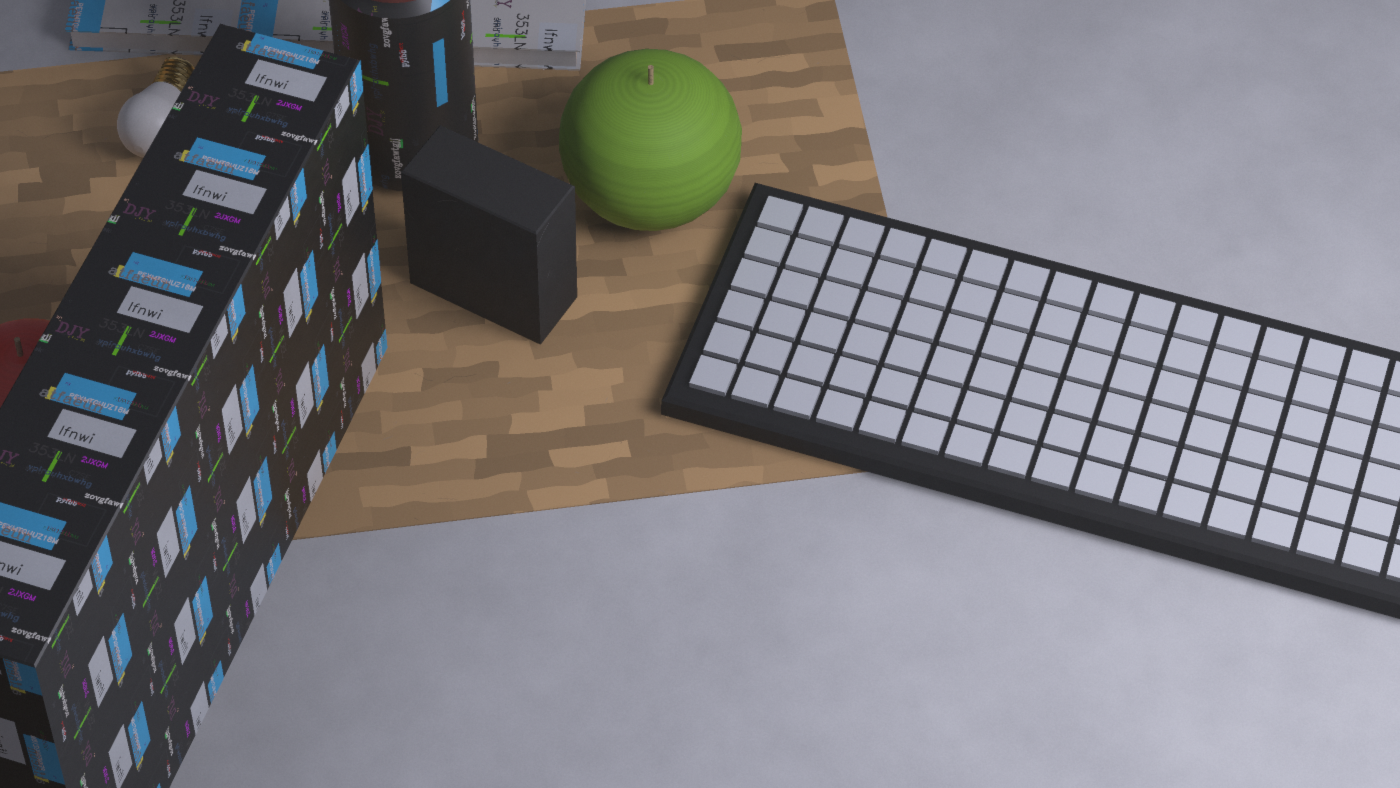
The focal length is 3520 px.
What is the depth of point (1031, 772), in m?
1.415
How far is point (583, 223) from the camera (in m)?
1.584
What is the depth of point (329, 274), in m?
1.427
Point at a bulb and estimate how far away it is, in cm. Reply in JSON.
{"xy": [152, 106], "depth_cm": 158.2}
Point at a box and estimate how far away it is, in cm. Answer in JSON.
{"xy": [490, 234], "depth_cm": 149.9}
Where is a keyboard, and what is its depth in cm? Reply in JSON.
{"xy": [1054, 395], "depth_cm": 151.1}
